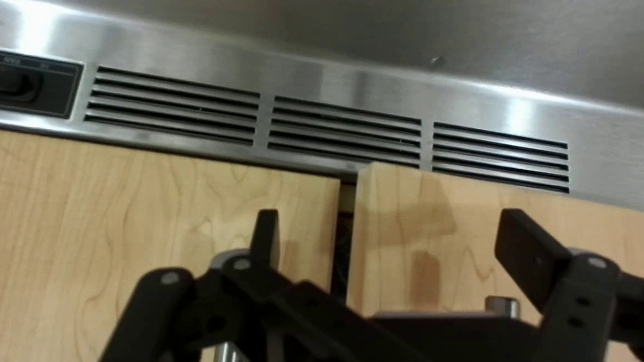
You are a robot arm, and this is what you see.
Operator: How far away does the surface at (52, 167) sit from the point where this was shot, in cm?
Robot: Around 18.9cm.
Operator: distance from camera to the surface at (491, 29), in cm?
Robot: Approximately 20.5cm.
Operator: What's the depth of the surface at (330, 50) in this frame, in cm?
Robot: Its depth is about 21.9cm.
